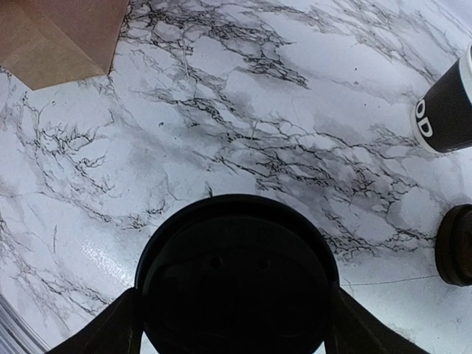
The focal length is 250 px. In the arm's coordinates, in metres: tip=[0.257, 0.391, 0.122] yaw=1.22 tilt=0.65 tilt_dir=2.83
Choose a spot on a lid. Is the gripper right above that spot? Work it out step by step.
Lid: at (236, 276)
Where the gripper would land: (232, 303)
Gap right in the picture ≈ 0.002 m
Gap up in the picture ≈ 0.013 m
Picture right, in the arm's axes = (cos(yaw), sin(yaw)) = (cos(1.22), sin(1.22)) = (0.344, 0.939)
Picture up, in the arm's axes = (-sin(yaw), cos(yaw)) = (-0.939, 0.344)
Move = gap right × picture right + gap up × picture up = 0.002 × (0.344, 0.939) + 0.013 × (-0.939, 0.344) = (-0.012, 0.006) m
Goal = tip + move = (0.257, 0.391) + (-0.012, 0.006) = (0.245, 0.397) m
Length of the move = √((-0.012)² + 0.006²) = 0.013 m
Lined up (within 0.02 m)? 0.013 < 0.02, so yes
